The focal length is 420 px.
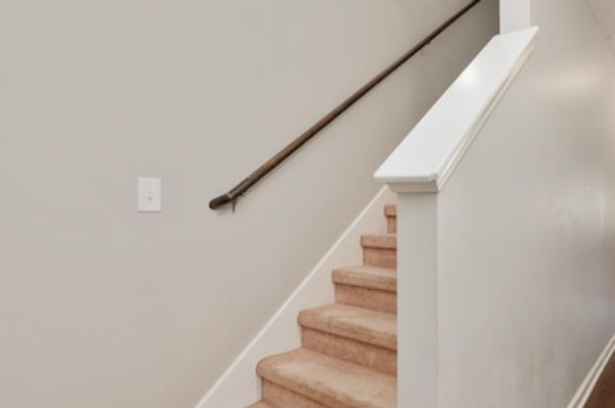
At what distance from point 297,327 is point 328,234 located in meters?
0.50

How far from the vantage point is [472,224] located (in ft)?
3.72

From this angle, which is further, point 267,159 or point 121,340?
point 267,159

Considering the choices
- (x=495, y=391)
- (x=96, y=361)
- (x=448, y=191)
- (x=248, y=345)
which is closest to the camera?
(x=448, y=191)

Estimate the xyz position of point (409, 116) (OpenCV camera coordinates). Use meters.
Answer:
(0.69, -0.58, 2.71)

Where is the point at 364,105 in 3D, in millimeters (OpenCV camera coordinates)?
(348, -567, 2414)

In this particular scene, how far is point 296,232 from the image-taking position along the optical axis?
2071 millimetres

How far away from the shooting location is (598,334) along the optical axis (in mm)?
2533

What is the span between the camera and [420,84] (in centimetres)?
281

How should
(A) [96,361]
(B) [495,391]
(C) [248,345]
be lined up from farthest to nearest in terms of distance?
(C) [248,345] > (A) [96,361] > (B) [495,391]

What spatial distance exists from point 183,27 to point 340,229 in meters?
1.19

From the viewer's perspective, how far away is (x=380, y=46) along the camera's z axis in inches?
98.8

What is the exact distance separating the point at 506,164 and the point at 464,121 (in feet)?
1.10

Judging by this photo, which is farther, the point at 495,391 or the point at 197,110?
the point at 197,110

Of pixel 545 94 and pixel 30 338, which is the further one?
pixel 545 94

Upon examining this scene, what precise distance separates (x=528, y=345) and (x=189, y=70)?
1.67m

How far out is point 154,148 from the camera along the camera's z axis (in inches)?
63.7

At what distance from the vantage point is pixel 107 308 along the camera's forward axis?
4.99 ft

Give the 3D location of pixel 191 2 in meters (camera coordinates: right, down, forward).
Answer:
(-0.42, -0.76, 1.71)

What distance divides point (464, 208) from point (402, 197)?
20 centimetres

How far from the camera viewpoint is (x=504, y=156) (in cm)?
131

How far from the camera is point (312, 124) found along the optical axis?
2.12 meters

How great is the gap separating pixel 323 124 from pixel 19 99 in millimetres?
1171
